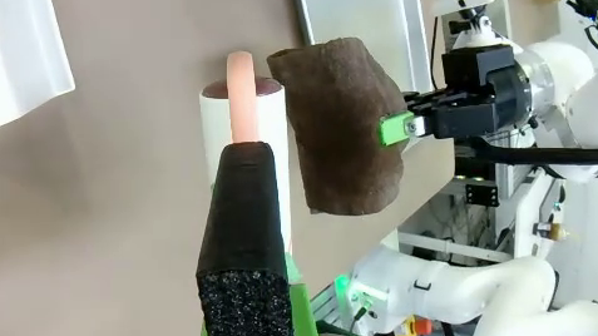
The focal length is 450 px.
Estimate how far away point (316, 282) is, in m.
0.631
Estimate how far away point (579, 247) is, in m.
3.372
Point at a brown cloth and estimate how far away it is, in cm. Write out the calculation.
Pixel: (341, 92)
Opposite edges: (325, 43), (373, 212)
Size in pixels = sqrt((373 - 325)^2 + (212 - 43)^2) = 176 px
True size ≈ 15.5 cm
Distance = focal length * true size / size in pixels = 450 * 15.5 / 176 = 39.6 cm
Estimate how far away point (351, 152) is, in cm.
38.4
